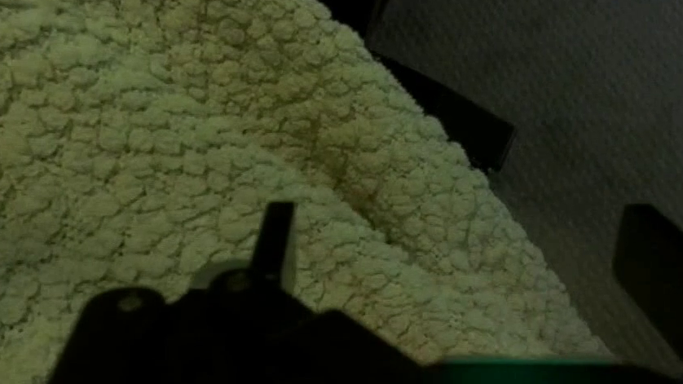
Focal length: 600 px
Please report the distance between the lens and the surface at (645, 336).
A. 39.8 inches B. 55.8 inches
A

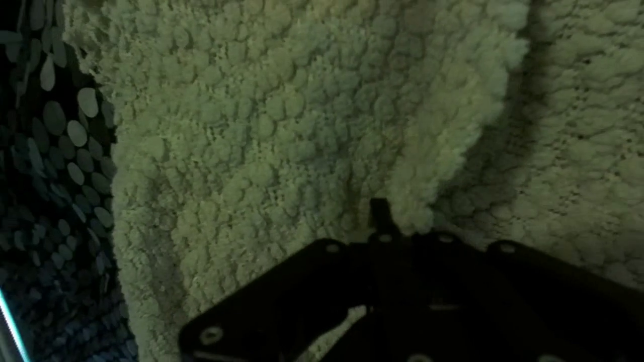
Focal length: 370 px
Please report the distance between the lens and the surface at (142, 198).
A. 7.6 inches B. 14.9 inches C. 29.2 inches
A

